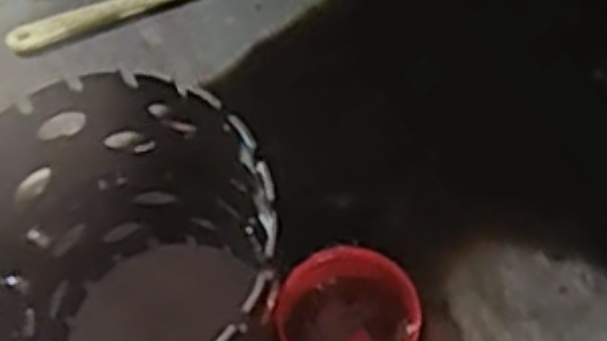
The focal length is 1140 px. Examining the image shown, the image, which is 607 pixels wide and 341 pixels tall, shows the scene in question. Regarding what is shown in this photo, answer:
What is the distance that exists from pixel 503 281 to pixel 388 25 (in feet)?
0.901

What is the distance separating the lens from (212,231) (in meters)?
0.678

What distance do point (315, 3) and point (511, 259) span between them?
0.601ft

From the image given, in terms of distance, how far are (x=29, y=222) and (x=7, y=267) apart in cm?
2.7

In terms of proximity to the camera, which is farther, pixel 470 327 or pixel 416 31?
pixel 416 31

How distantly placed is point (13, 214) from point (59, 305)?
118 mm

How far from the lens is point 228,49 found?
63.0cm

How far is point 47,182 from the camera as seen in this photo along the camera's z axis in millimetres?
567

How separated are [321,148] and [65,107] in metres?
0.368

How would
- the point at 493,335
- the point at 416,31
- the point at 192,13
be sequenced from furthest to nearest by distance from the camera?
the point at 416,31 > the point at 192,13 > the point at 493,335

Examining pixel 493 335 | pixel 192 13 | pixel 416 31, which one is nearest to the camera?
pixel 493 335

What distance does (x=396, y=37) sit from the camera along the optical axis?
81.0cm

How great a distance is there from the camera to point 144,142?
56.3 centimetres

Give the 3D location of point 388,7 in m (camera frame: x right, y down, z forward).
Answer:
(0.059, -0.114, 0.792)

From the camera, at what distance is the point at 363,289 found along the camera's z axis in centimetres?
58.0

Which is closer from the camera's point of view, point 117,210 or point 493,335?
point 493,335

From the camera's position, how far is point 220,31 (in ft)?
2.069

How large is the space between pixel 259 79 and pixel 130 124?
0.271 meters

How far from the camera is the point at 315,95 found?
2.711ft

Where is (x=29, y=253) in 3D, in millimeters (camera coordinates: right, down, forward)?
(-145, 44, 600)

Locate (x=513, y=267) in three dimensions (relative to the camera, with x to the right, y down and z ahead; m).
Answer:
(0.107, 0.049, 0.586)

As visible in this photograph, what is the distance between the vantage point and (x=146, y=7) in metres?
0.628
